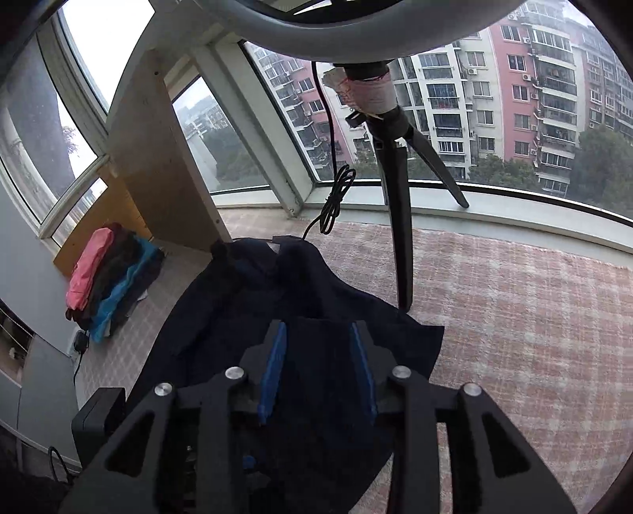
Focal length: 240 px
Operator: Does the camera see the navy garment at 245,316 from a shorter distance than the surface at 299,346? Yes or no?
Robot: No
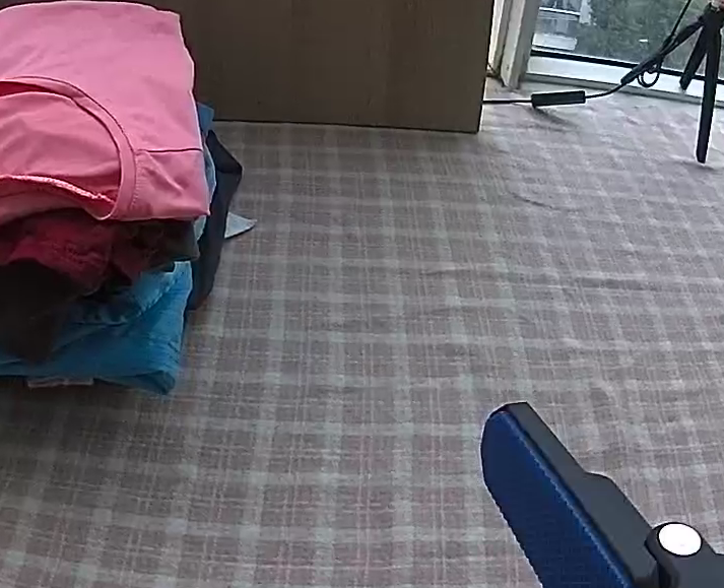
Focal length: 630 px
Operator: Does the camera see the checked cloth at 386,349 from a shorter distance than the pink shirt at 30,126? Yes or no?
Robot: No
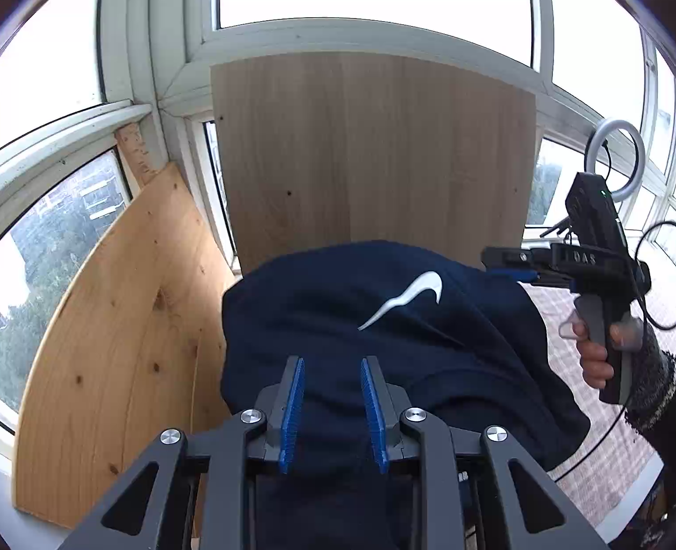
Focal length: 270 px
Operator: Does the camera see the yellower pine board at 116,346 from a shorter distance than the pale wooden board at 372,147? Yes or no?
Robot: Yes
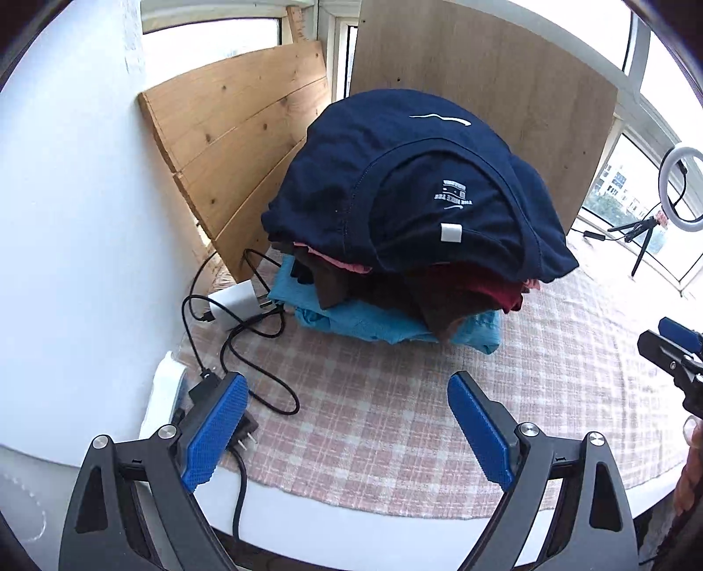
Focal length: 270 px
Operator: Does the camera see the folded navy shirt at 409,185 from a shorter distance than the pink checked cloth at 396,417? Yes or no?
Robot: Yes
